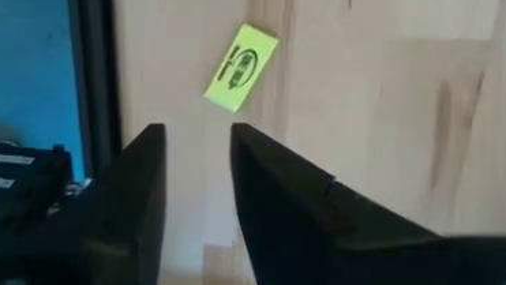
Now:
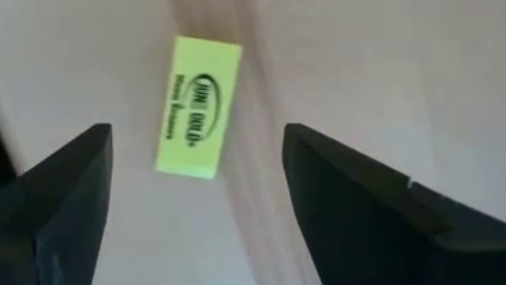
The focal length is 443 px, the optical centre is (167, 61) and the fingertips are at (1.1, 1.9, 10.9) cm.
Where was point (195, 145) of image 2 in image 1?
[232, 89]
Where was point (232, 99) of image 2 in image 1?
[262, 69]
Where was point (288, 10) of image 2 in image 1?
[312, 28]
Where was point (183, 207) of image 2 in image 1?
[212, 125]
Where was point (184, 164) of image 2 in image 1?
[222, 98]
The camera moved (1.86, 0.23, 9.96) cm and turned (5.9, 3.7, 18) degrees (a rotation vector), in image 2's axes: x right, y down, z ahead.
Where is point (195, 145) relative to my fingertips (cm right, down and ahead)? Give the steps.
Same point in image 1: (232, 89)
Lens distortion: small
Corrected for the turn = (232, 89) rotated by (-5.9, -3.7, -18) degrees = (217, 117)
Disparity in y = 117 - 145 = -28 px
Pixels from centre = 117 - 61 = 56 px
Depth = (focal length · move down - pixels from centre · move ahead) / disparity = (443 · 0.23 - 56 · 9.96) / (-28) = (101.89 - 557.76) / (-28) = -455.87 / (-28) = 16.3 cm
Right of the camera = (x - centre x) · depth / focal length = (195 - 167) · 16.3 / 443 = 1.0 cm
Down from the camera = (y - centre y) · depth / focal length = (145 - 61) · 16.3 / 443 = 3.1 cm
Offset = (right, down, depth) - fingertips = (1.0, 3.1, 16.3) - (1.1, 1.9, 10.9) = (-0.1, 1.2, 5.4) cm
Between the fingers? no
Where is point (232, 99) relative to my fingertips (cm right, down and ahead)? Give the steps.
Same point in image 1: (262, 69)
Lens distortion: small, but there's too little parallax to triangulate reliably
Estimated depth ≈ 15.7 cm
Right of the camera = (x - centre x) · depth / focal length = (232 - 167) · 15.7 / 443 = 2.3 cm
Down from the camera = (y - centre y) · depth / focal length = (99 - 61) · 15.7 / 443 = 1.3 cm
Offset = (right, down, depth) - fingertips = (2.3, 1.3, 15.7) - (1.1, 1.9, 10.9) = (1.2, -0.6, 4.8) cm
Between the fingers? no
